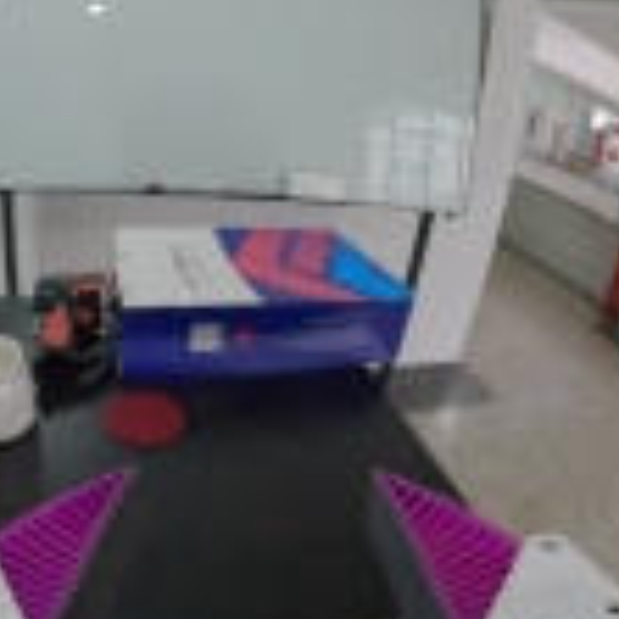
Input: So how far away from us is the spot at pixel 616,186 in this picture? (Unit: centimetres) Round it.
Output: Approx. 381 cm.
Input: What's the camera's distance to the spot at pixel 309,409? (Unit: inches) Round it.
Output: Approx. 23 in.
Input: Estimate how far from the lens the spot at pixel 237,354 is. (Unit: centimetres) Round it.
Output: Approx. 63 cm.
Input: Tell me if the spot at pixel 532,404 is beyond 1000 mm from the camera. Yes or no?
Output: Yes.
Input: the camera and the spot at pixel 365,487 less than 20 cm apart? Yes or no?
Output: No.
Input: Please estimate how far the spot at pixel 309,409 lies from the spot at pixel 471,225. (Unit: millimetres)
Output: Approx. 1532 mm.
